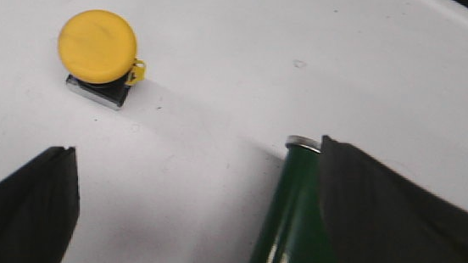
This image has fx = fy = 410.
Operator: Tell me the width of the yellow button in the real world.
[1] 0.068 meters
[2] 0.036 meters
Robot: 2
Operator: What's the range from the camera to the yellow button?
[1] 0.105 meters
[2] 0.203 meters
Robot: 2
